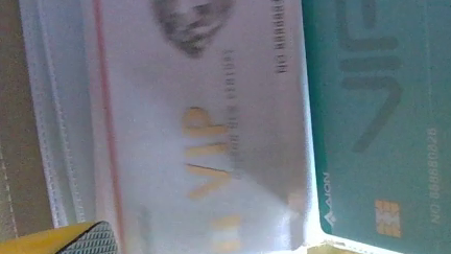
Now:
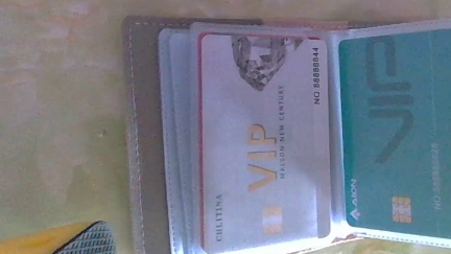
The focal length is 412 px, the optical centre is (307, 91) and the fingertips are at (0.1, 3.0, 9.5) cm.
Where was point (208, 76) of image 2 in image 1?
[114, 41]
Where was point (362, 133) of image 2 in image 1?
[335, 111]
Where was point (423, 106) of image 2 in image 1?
[414, 70]
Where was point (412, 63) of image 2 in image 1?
[398, 7]
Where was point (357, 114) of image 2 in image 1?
[327, 85]
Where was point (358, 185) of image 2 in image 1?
[332, 181]
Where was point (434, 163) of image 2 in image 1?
[431, 154]
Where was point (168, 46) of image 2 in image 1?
out of view
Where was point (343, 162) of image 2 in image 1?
[314, 151]
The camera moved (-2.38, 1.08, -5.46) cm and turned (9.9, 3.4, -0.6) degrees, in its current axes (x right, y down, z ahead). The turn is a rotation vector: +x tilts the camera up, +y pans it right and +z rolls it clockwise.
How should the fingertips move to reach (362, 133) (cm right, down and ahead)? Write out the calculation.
Match in image 1: (335, 111)
Lens distortion: small
With the camera's turn undone = (335, 111) rotated by (-9.9, -3.4, 0.6) degrees = (310, 184)
Disparity in x = 310 - 362 = -52 px
Pixels from centre = 310 - 307 = 3 px
Depth = (focal length · move right - pixels from centre · move ahead) / disparity = (412 · (-2.38) - 3 · (-5.46)) / (-52) = (-980.56 - (-16.38)) / (-52) = -964.18 / (-52) = 18.5 cm
Right of the camera = (x - centre x) · depth / focal length = (362 - 307) · 18.5 / 412 = 2.5 cm
Down from the camera = (y - centre y) · depth / focal length = (133 - 91) · 18.5 / 412 = 1.9 cm
Offset = (right, down, depth) - fingertips = (2.5, 1.9, 18.5) - (0.1, 3.0, 9.5) = (2.4, -1.1, 9.0) cm
Between the fingers? no
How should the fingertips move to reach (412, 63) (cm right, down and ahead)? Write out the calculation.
Match in image 1: (398, 7)
Lens distortion: small
With the camera's turn undone = (398, 7) rotated by (-9.9, -3.4, 0.6) degrees = (372, 81)
Disparity in x = 372 - 412 = -40 px
Pixels from centre = 372 - 307 = 65 px
Depth = (focal length · move right - pixels from centre · move ahead) / disparity = (412 · (-2.38) - 65 · (-5.46)) / (-40) = (-980.56 - (-354.9)) / (-40) = -625.66 / (-40) = 15.6 cm
Right of the camera = (x - centre x) · depth / focal length = (412 - 307) · 15.6 / 412 = 4.0 cm
Down from the camera = (y - centre y) · depth / focal length = (63 - 91) · 15.6 / 412 = -1.1 cm
Offset = (right, down, depth) - fingertips = (4.0, -1.1, 15.6) - (0.1, 3.0, 9.5) = (3.9, -4.1, 6.1) cm
Between the fingers? no
